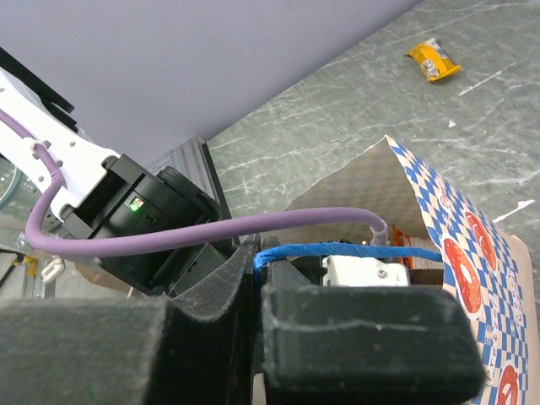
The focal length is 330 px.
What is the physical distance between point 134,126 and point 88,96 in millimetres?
115

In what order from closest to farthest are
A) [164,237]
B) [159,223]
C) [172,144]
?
[164,237], [159,223], [172,144]

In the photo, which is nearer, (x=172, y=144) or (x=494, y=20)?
(x=494, y=20)

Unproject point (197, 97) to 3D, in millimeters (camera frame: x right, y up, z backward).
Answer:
(-181, 237, -764)

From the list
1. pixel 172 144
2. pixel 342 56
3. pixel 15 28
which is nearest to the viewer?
pixel 15 28

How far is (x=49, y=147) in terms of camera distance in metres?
0.253

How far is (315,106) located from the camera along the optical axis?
723 millimetres

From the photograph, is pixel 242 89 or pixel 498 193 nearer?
pixel 498 193

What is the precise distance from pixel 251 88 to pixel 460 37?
0.451 m

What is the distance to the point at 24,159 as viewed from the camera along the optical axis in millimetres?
249

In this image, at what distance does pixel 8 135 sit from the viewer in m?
0.255

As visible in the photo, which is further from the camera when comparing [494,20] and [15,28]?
[494,20]

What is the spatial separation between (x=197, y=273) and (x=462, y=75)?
617 mm

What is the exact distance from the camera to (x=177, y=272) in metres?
0.231

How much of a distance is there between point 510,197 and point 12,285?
3.646ft

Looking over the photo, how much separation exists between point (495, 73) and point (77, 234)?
0.677 metres

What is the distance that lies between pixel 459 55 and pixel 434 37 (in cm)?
7.7

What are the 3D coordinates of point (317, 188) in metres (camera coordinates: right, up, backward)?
(0.035, 0.010, -0.283)

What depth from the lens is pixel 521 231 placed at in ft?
1.473

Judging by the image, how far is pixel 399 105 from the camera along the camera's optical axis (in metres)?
0.631

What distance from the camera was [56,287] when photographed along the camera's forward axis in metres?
0.793

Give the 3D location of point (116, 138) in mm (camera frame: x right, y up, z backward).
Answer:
(-375, 143, -771)

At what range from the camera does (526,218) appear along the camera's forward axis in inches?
17.83
